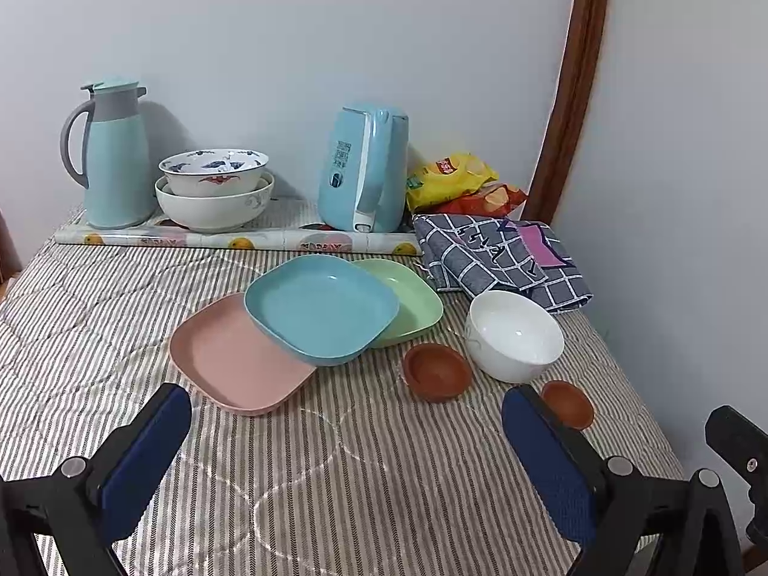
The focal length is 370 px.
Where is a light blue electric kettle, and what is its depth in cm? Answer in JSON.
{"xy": [365, 172], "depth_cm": 48.6}
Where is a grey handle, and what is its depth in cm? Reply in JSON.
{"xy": [89, 103], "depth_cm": 41.8}
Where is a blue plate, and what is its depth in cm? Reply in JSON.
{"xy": [318, 306], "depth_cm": 39.5}
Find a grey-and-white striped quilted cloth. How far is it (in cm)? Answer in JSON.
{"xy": [358, 514], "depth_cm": 25.3}
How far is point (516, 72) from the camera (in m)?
0.61
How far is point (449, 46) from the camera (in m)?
0.57
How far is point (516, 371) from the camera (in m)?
0.35
